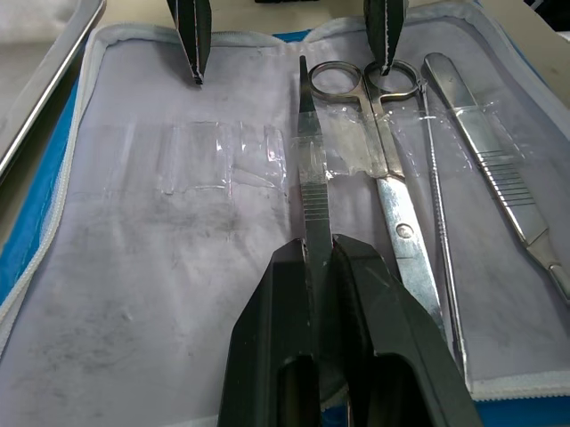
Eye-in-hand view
Which of the flat metal handle at (313, 178) and the spot at (324, 78) is at the greater distance from the camera?
Answer: spot at (324, 78)
Estimate the camera's range to the thin probe at (440, 224). In mm, please.
Answer: 101
Estimate the distance from the camera to the ridged handle at (494, 169). In mm, please.
Answer: 112
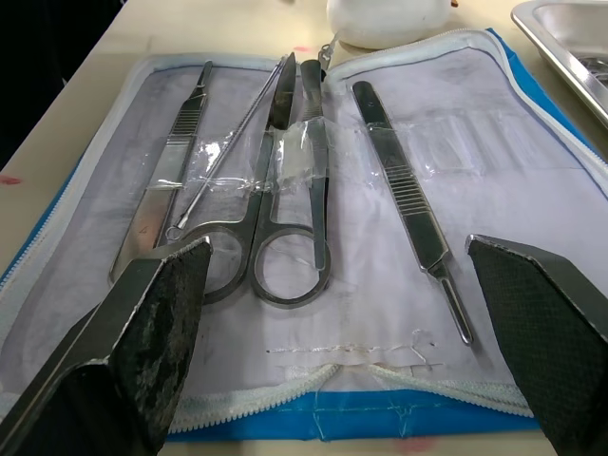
Estimate the camera's range to the instruments at (262, 211). In mm, please.
Answer: 106
Estimate the distance from the camera to the spot at (260, 180). In mm, please.
Answer: 114
